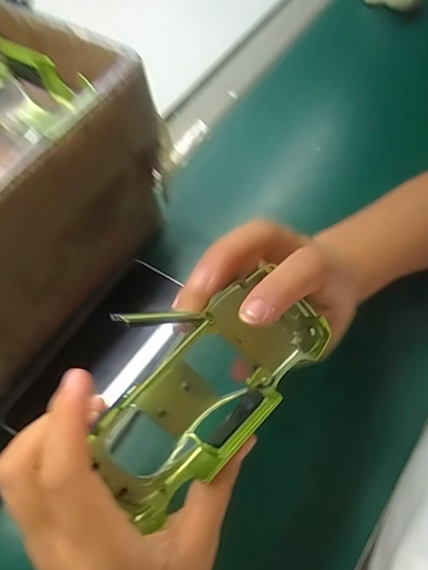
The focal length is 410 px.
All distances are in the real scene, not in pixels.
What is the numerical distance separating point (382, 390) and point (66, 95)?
36.9 cm

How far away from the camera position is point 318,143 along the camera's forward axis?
0.916 metres

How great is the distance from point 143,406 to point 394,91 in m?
0.756

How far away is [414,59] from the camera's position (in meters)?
0.676

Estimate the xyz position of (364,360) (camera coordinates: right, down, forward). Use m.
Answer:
(0.147, 0.075, 0.401)

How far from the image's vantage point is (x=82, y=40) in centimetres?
27.3

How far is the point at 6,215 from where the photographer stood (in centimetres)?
22.2

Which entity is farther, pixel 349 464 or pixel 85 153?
pixel 349 464

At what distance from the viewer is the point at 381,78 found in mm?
729

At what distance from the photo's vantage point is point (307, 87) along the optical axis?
0.781m

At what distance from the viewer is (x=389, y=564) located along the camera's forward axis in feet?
0.762

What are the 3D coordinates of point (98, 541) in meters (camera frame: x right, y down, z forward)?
(-0.042, 0.094, 0.140)

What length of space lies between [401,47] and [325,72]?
0.123m

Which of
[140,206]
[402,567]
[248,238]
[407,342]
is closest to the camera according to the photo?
[248,238]

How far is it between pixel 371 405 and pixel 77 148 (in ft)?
1.156

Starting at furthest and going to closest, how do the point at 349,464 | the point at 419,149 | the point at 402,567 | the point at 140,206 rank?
1. the point at 419,149
2. the point at 349,464
3. the point at 140,206
4. the point at 402,567

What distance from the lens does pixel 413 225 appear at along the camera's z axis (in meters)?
0.318

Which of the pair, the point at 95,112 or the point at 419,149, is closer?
the point at 95,112

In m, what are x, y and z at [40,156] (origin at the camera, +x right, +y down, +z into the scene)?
(-0.092, -0.067, 0.225)

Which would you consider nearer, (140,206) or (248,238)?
(248,238)

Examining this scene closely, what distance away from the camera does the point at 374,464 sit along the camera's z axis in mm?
415

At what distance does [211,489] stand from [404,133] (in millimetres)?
873

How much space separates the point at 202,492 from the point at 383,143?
2.856 ft
